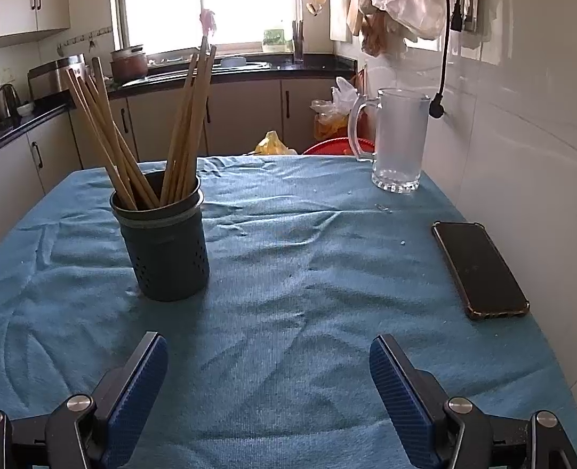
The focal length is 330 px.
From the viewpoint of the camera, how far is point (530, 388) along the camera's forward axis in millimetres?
199

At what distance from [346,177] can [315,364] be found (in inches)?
13.90

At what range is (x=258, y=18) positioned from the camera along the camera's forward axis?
5.561 ft

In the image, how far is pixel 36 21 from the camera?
44.34 inches

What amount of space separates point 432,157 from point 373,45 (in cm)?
49.3

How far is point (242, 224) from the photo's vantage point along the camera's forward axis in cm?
40.1

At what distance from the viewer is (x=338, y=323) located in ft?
0.90

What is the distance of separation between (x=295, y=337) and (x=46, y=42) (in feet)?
8.10

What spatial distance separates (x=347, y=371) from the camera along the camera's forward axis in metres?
0.23

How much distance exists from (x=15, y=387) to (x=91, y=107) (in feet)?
0.86

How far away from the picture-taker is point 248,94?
54.44 inches

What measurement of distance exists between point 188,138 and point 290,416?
246 millimetres

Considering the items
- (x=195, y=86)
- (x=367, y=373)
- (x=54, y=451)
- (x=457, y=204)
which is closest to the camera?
(x=54, y=451)

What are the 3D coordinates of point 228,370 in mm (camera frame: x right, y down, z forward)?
(-45, 104, 233)

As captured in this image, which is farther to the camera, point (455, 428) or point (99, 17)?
point (99, 17)

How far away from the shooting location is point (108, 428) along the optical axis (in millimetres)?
61

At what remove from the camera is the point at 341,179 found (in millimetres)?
522

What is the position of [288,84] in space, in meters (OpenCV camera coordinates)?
(0.009, -0.676, 1.363)

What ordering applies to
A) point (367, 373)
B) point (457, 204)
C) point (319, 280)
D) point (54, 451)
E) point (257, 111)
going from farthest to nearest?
1. point (257, 111)
2. point (457, 204)
3. point (319, 280)
4. point (367, 373)
5. point (54, 451)

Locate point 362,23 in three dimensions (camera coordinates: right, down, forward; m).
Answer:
(0.248, -0.684, 0.883)

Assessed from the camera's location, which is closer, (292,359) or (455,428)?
(455,428)

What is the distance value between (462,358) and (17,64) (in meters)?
2.44
